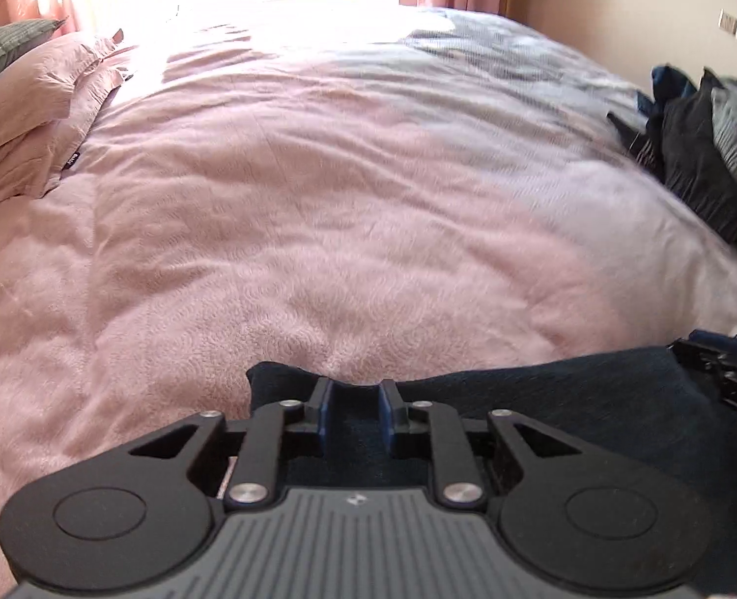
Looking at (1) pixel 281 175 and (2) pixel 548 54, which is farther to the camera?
(2) pixel 548 54

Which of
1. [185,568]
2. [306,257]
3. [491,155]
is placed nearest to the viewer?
[185,568]

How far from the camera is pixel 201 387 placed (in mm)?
190

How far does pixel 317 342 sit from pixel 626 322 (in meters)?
0.214

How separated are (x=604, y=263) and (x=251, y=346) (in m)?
0.264

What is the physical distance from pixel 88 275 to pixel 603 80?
1001mm

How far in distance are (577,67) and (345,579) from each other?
3.282 ft

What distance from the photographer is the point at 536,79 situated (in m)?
0.571

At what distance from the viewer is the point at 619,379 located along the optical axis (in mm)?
161

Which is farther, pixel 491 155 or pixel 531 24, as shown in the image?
pixel 531 24

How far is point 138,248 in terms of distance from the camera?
0.851ft

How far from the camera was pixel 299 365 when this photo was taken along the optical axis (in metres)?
0.204

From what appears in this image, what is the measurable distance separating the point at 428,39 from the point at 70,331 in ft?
2.741

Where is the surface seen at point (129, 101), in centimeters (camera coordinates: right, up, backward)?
(-41.6, 35.0, -47.3)

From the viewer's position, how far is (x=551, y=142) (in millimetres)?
390

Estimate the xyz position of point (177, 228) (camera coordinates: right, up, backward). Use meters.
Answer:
(-0.160, 0.060, -0.273)

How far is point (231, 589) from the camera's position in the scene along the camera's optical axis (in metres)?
0.037

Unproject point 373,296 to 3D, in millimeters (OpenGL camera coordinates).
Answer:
(3, 2, -239)

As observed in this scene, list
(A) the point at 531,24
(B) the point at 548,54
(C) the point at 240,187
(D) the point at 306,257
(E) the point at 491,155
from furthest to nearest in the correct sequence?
(A) the point at 531,24 > (B) the point at 548,54 > (E) the point at 491,155 > (C) the point at 240,187 > (D) the point at 306,257

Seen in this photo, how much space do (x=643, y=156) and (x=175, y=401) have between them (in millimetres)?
621

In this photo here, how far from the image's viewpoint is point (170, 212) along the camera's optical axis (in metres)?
0.281

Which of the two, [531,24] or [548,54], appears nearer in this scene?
[548,54]

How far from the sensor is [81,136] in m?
0.393
